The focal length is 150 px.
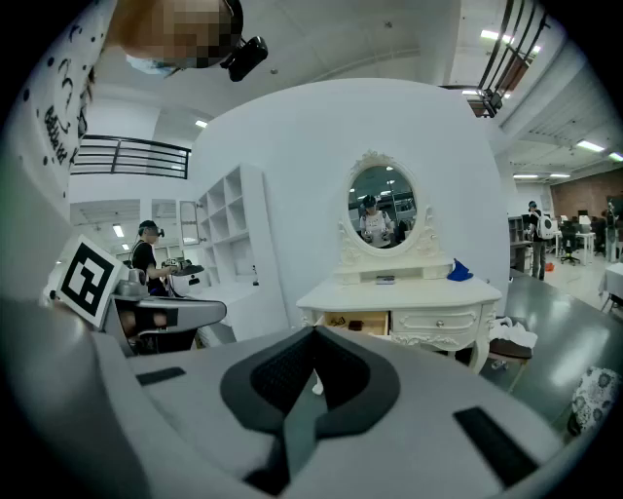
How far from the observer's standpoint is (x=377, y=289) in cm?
75.0

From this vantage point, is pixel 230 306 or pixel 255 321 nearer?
pixel 230 306

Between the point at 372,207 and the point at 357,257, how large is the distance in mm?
360

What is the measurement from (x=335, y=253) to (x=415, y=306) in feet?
2.172

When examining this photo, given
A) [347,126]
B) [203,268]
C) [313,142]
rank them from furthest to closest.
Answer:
[203,268]
[313,142]
[347,126]

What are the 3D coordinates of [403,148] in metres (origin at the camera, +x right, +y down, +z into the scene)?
(0.584, -0.674, 0.754)

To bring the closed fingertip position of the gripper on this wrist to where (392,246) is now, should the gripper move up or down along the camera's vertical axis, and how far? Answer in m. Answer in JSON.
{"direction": "up", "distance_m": 0.092}

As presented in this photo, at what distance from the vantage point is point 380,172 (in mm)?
865

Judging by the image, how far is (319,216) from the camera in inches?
43.43

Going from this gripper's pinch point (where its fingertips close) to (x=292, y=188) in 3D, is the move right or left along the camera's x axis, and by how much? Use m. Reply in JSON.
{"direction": "left", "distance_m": 0.174}

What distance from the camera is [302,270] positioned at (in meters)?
1.248

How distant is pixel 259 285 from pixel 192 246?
4.222ft

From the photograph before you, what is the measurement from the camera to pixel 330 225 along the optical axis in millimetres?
1073

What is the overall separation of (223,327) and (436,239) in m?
1.716

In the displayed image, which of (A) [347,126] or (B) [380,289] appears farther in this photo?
(A) [347,126]

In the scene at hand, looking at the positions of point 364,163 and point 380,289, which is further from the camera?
point 364,163

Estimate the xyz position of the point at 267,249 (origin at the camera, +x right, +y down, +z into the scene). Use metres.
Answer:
(-0.423, -0.027, 1.297)

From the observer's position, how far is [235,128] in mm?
1482

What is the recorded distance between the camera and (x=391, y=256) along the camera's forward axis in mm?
888

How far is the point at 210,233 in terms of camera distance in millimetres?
1466

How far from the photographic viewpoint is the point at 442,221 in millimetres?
719

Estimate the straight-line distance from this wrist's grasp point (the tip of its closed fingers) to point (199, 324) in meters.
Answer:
0.122

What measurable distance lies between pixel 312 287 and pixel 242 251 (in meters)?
0.931

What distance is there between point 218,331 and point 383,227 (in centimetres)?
163.6

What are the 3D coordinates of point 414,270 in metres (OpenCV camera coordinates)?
(0.611, 0.112, 0.792)

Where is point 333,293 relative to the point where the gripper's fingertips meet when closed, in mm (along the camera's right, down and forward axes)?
(119, 187, 715)

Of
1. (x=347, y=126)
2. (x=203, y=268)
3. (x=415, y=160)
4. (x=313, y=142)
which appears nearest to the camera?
(x=415, y=160)
